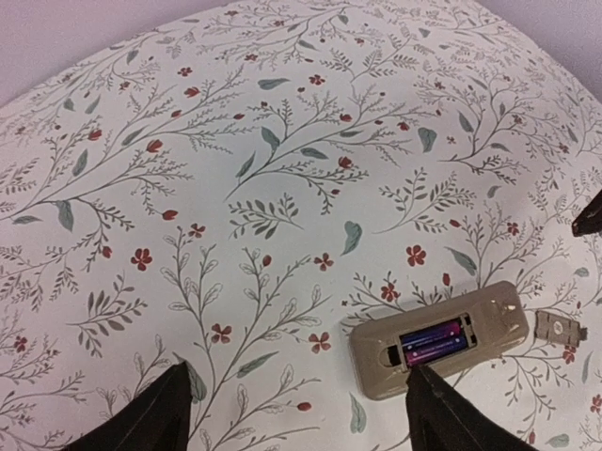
Which object, the spot at pixel (98, 304) or the spot at pixel (422, 235), has more distance to the camera? Tell me briefly.
Probably the spot at pixel (422, 235).
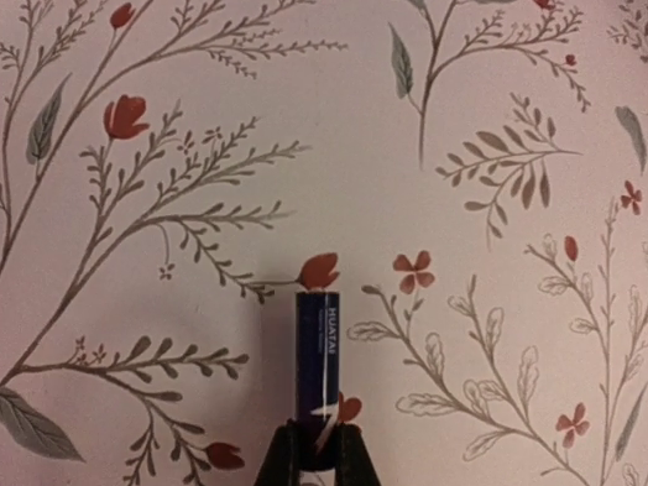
Which object, the spot at pixel (318, 325) or the spot at pixel (293, 12), has more distance to the camera? Tell me briefly.
Probably the spot at pixel (293, 12).
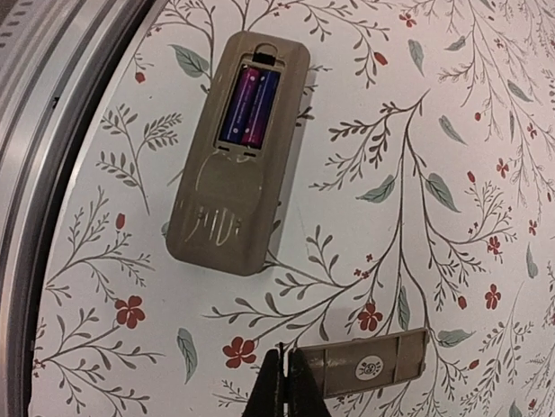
Which object, the spot at pixel (218, 277) or the spot at pixel (529, 150), has more distance to the camera? Tell me briefly.
Probably the spot at pixel (529, 150).
